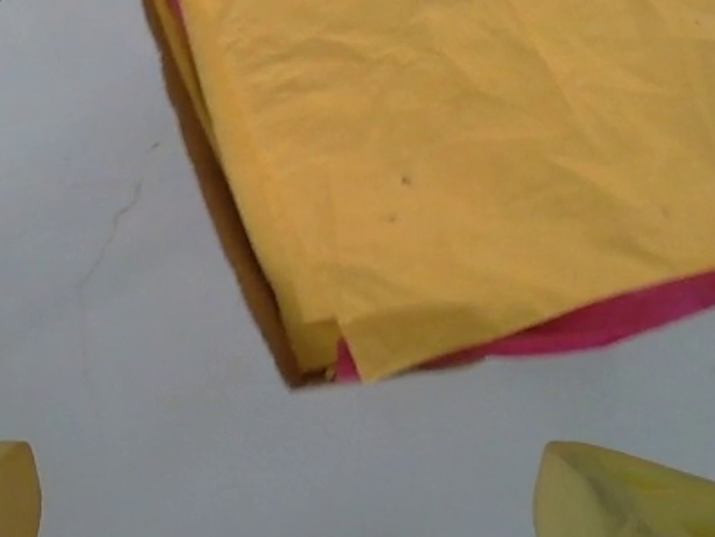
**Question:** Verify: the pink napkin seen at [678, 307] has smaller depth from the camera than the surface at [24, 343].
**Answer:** Yes.

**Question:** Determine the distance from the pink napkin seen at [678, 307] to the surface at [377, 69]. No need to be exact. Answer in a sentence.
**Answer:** The straight-line distance between the pink napkin seen at [678, 307] and the surface at [377, 69] is 11 cm.

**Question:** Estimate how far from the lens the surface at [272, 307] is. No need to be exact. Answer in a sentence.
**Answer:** The estimated depth of the surface at [272, 307] from the camera is 23 cm.

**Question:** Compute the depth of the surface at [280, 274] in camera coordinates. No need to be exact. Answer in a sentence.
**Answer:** The distance between the lens and the surface at [280, 274] is 23 cm.

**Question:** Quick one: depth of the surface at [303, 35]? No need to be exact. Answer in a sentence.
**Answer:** Looking through the camera, the surface at [303, 35] is about 22 cm away.

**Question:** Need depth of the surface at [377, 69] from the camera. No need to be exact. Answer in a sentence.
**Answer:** In camera coordinates, the surface at [377, 69] has a depth of 22 cm.

